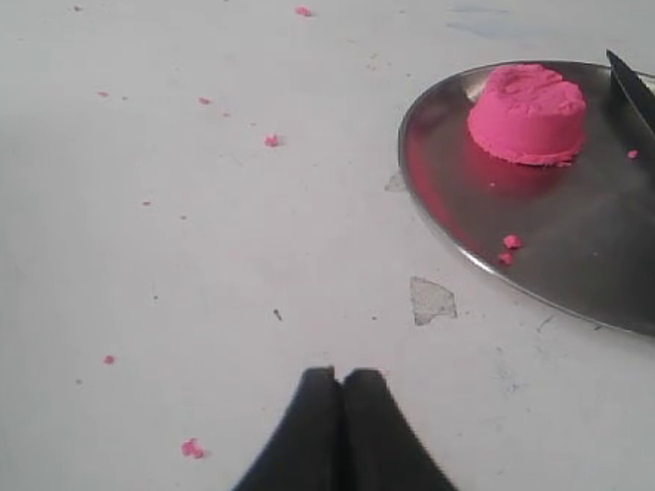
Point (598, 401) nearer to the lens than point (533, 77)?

yes

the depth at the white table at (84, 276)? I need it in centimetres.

33.2 cm

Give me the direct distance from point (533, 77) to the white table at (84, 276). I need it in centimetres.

28.1 cm

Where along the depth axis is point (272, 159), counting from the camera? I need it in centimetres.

41.6 cm

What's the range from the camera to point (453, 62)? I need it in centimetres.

53.1 cm

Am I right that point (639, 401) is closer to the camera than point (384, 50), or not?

yes

